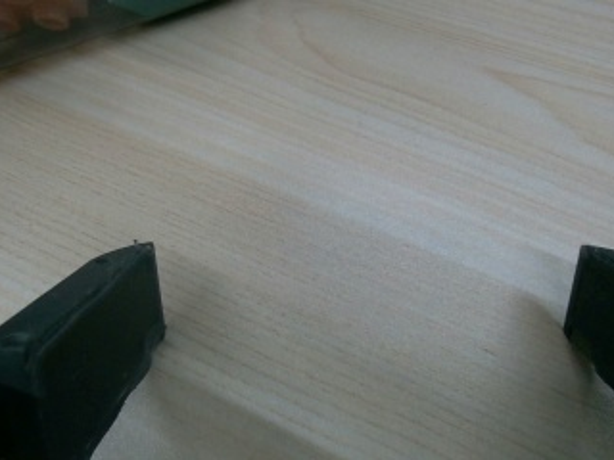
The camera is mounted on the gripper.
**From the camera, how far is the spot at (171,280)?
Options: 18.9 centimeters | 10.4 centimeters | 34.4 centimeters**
10.4 centimeters

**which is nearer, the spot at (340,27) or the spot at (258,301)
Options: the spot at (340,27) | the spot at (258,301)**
the spot at (258,301)

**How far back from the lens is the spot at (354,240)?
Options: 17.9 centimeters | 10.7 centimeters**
10.7 centimeters

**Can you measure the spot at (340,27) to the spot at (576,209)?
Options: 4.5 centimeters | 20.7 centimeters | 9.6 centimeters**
9.6 centimeters

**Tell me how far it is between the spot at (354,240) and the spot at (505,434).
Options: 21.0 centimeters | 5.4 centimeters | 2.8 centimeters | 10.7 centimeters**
5.4 centimeters

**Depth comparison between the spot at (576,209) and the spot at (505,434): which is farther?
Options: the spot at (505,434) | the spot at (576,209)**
the spot at (576,209)

